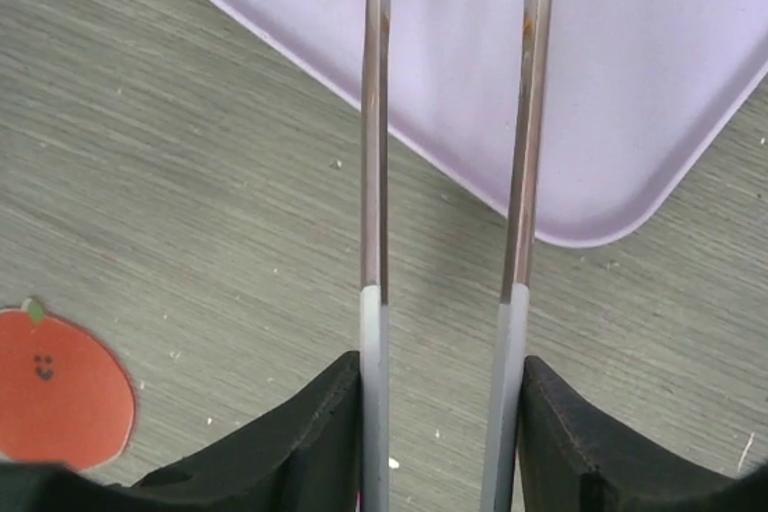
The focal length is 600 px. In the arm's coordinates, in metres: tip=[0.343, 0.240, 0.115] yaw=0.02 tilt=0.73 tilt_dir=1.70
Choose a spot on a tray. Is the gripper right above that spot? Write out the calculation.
Tray: pixel (647, 79)
Spot straight below the gripper: (467, 301)
Offset right in the image ≈ 0.067 m
Offset up in the image ≈ 0.086 m
Image right, in the arm's axes = (cos(yaw), sin(yaw)) = (cos(0.02), sin(0.02)) = (1.000, 0.020)
Image up, in the arm's axes = (-sin(yaw), cos(yaw)) = (-0.020, 1.000)
Move = offset right · image right + offset up · image up = 0.067 · (1.000, 0.020) + 0.086 · (-0.020, 1.000) = (0.065, 0.087) m
Goal = tip + move = (0.343, 0.240) + (0.065, 0.087) = (0.408, 0.327) m
Distance to move = √(0.065² + 0.087²) = 0.109 m
Lined up (within 0.02 m)? 0.109 ≥ 0.02, so no
